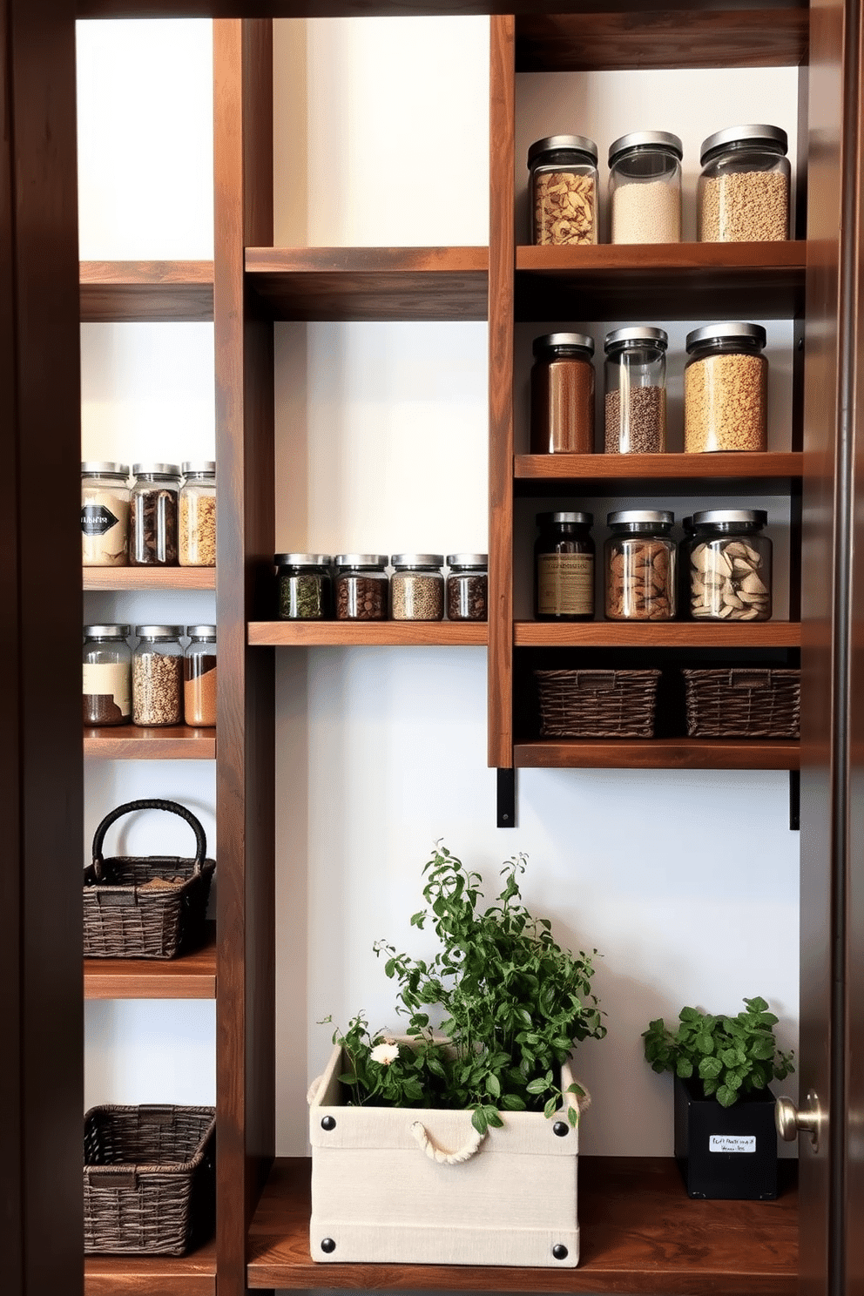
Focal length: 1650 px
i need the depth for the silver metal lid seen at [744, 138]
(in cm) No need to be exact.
226cm

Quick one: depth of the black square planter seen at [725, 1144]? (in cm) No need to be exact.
237cm

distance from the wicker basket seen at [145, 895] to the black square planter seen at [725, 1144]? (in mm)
906mm

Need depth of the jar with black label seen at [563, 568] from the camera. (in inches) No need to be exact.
92in

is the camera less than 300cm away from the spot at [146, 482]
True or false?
True

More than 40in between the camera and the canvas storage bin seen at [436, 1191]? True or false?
True

